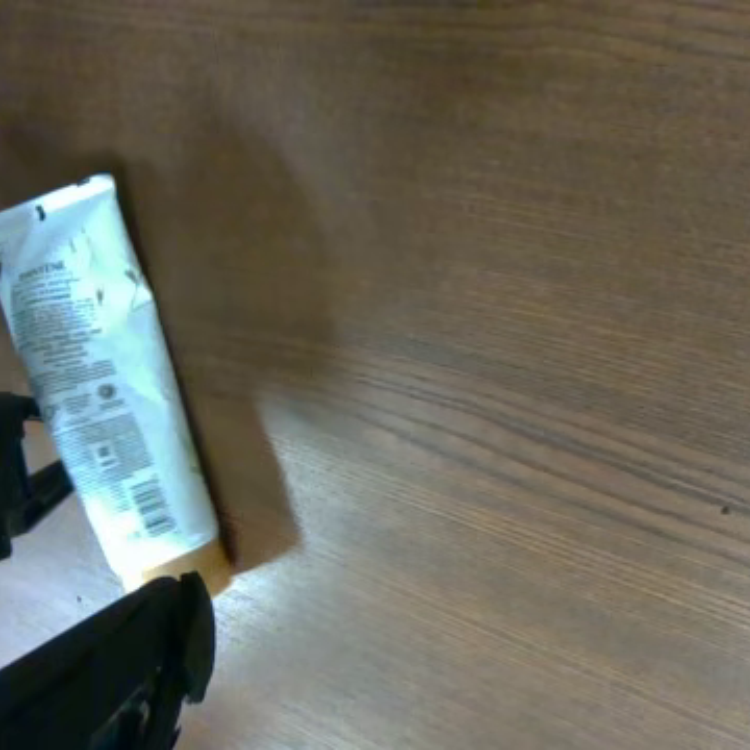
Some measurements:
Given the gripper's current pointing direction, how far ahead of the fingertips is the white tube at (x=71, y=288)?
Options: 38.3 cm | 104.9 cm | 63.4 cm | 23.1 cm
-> 23.1 cm
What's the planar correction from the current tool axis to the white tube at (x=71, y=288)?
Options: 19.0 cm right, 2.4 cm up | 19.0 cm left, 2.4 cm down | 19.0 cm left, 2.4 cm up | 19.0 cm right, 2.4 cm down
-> 19.0 cm left, 2.4 cm down
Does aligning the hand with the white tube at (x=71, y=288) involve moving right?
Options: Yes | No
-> No
